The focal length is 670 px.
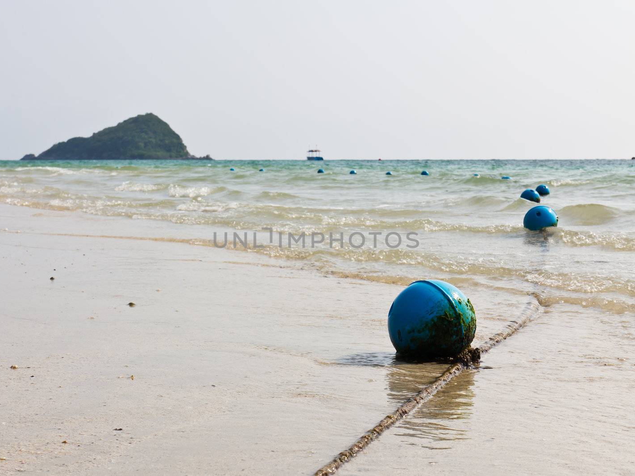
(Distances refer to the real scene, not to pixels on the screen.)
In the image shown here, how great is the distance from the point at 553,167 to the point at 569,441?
178 feet

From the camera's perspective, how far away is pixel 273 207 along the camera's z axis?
15.8 m

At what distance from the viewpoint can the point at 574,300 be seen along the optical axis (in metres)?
6.39

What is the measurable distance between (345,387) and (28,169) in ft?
155

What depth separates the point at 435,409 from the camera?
343 cm

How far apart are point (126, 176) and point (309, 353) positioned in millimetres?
31173

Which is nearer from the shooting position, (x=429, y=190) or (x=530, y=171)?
(x=429, y=190)

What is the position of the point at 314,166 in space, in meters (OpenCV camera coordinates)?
(-0.31, -7.13, 66.50)

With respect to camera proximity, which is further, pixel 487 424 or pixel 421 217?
pixel 421 217

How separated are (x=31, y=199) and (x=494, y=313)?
1733cm

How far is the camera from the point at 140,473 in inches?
102

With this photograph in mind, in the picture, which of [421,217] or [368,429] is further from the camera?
[421,217]

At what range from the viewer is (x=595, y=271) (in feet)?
25.0

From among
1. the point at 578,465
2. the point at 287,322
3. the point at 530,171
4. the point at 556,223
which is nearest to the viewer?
the point at 578,465

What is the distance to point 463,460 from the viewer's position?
277 cm

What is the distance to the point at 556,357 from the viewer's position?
4.51 metres

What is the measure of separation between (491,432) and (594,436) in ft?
1.55

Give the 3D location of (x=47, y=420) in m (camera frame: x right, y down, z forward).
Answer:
(-1.27, 0.86, 3.11)

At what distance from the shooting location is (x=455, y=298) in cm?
440

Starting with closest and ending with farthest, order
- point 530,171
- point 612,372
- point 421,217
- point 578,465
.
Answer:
point 578,465
point 612,372
point 421,217
point 530,171

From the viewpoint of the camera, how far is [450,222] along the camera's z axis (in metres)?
12.6

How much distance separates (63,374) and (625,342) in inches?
154

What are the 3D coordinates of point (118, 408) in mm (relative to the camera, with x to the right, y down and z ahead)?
(-989, 847, 3302)
